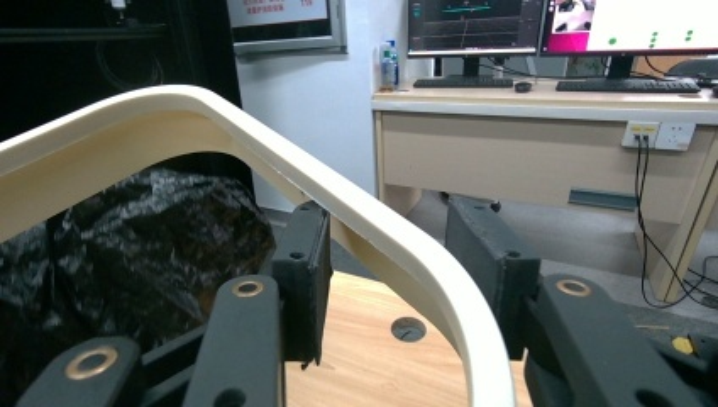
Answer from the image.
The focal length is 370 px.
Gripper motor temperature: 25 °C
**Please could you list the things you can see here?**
I can see a gripper, a curved cream frame, a wooden surface, crumpled black plastic, a desk, two monitors, keyboards, a bottle, a power outlet and cables.

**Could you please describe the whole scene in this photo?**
Two dark gripper fingers reach in from the bottom of the view, on either side of a curved cream-coloured frame, with a wooden surface below. Crumpled black plastic lies on the left. In the background there is a pale desk with monitors and keyboards, and some cables hang from a power outlet on its right side.

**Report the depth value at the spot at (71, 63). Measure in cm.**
That's 130 cm.

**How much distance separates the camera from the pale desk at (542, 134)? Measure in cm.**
It's roughly 133 cm from the lens.

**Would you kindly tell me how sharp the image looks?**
Slightly soft and grainy.

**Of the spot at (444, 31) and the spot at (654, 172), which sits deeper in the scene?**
The spot at (444, 31), I'd say.

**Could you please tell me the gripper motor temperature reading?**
The gripper motor temperature reading is 25 °C.

